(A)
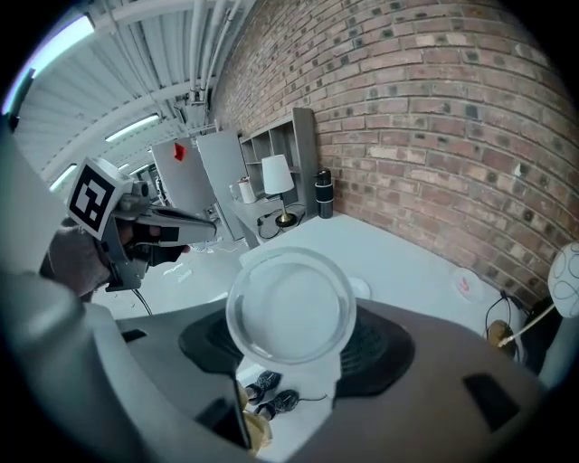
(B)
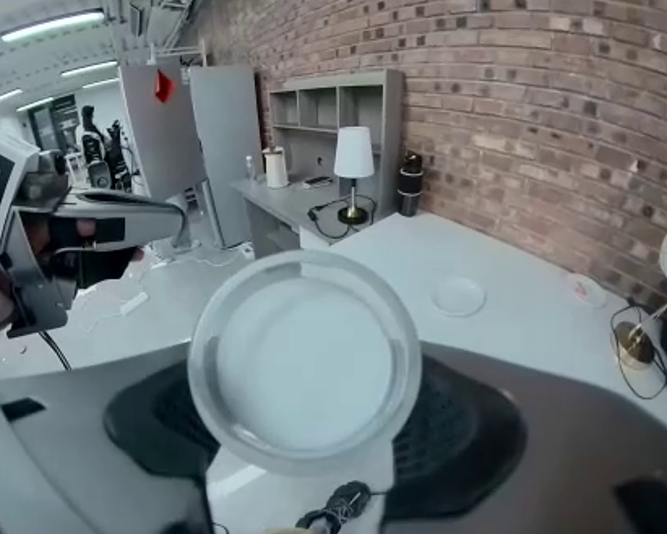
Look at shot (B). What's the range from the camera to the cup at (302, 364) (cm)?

7.5cm

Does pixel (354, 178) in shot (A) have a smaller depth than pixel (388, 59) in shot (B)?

yes

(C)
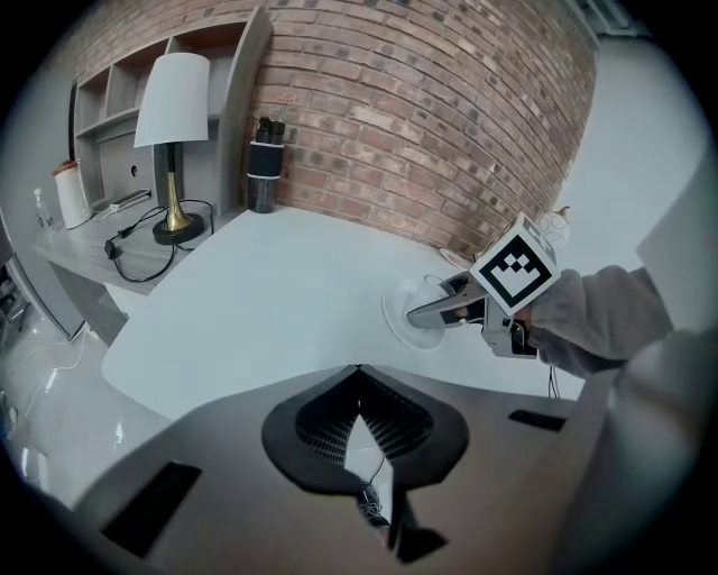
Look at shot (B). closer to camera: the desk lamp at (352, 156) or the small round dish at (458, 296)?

the small round dish

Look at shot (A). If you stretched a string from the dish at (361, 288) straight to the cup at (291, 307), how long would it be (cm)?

39.0cm

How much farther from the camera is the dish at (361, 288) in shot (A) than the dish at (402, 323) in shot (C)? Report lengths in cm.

10.9cm

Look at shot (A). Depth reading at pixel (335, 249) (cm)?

53.7cm

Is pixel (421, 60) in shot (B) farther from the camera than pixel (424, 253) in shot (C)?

yes

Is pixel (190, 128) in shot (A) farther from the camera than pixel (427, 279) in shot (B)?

yes

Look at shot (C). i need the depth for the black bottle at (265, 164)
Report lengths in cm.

33.9cm

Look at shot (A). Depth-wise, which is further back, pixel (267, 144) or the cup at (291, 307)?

pixel (267, 144)

